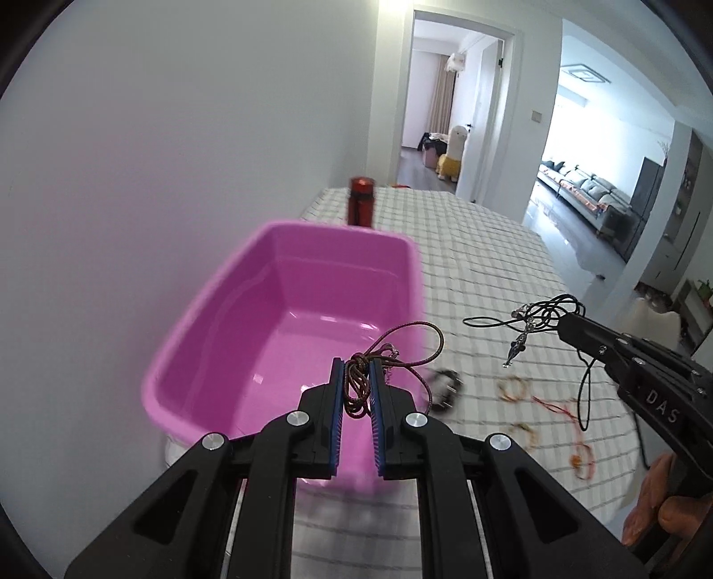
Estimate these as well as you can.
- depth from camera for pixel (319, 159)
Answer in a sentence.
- The depth of pixel (319, 159) is 88.4 centimeters.
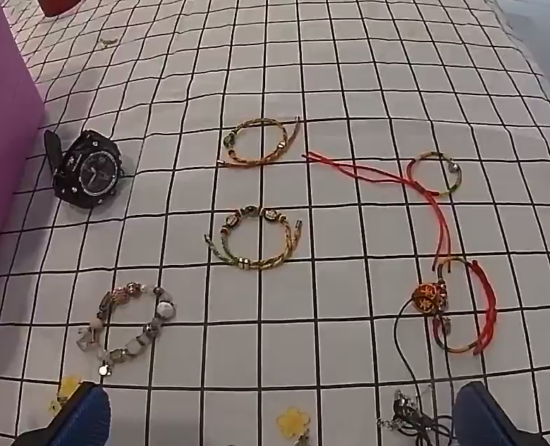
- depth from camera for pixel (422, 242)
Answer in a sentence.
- The depth of pixel (422, 242) is 32.1 centimeters.
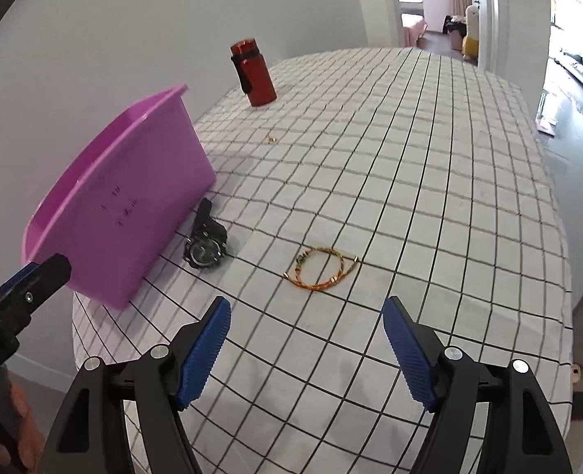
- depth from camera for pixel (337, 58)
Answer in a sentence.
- The depth of pixel (337, 58) is 72.1 centimeters.
